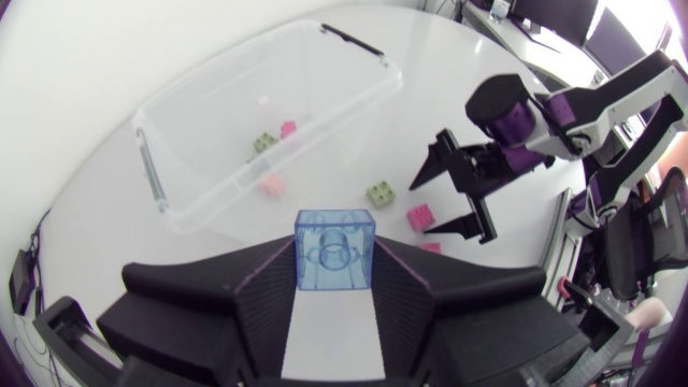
What's the depth of the surface at <152, 188> in this frame?
Around 17.6 cm.

Assess if the surface at <278, 356> is at a larger distance from the camera than the surface at <403, 228>.
no

Compute the depth of the surface at <176, 32> in camera coordinates.
The depth is 42.5 cm.

Where along the depth axis is the surface at <469, 54>, counting from the camera?
60.2 cm.

What's the depth to the surface at <425, 31>?
64.8 cm from the camera.

What's the camera depth reading for the surface at <281, 129>?
About 41.9 cm.

